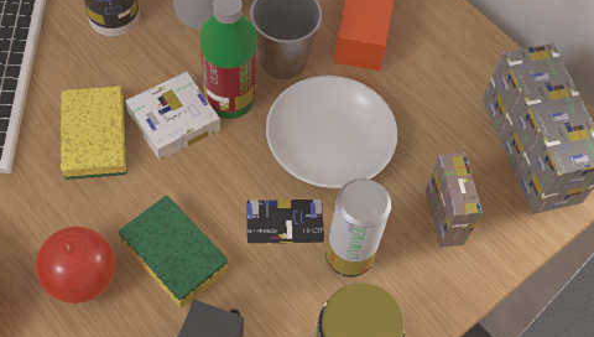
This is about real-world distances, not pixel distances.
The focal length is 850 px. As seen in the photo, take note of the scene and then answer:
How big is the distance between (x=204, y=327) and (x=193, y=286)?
6.2 cm

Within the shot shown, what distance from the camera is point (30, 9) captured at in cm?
106.0

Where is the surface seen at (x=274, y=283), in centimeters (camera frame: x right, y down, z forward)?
(-2.5, 12.4, 91.6)

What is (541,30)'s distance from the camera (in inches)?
43.60

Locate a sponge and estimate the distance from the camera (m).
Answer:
[93,133], 0.968 m

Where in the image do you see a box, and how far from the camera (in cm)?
(453, 200), 88.5 cm

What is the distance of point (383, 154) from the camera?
3.228 feet

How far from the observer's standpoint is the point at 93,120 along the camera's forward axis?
0.98 metres

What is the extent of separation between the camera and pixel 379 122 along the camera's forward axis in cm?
100.9

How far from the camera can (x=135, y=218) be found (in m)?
0.92

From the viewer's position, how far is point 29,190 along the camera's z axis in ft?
3.13

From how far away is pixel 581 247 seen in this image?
4.272 ft

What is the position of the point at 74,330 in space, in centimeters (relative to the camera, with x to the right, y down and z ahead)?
(-23.2, 16.9, 87.7)
